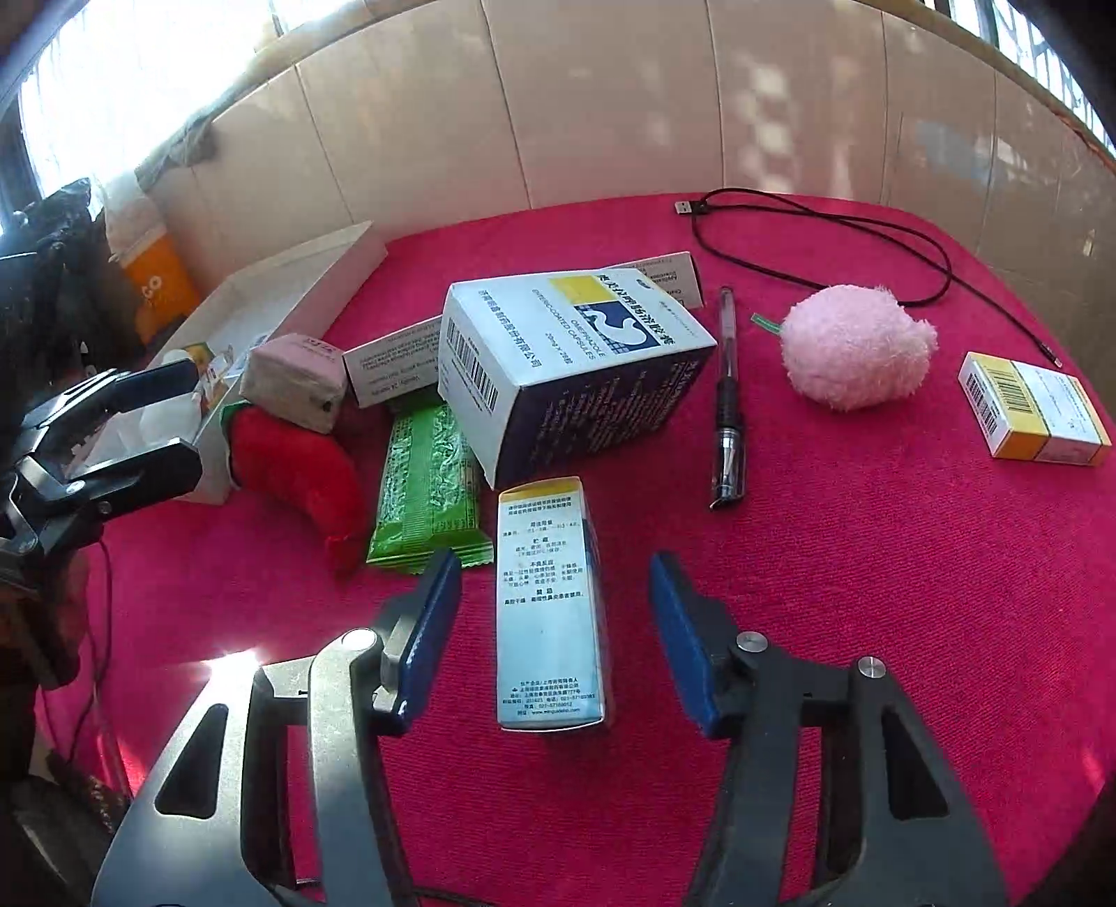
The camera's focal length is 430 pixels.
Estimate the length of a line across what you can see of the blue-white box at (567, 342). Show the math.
True size ~ 6.6 cm
Edge pixels: (541, 273), (608, 447)
Size in pixels = sqrt((608 - 541)**2 + (447 - 273)**2) = 186 px
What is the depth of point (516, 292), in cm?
13.0
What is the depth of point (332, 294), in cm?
30.4
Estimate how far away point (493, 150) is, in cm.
33.9
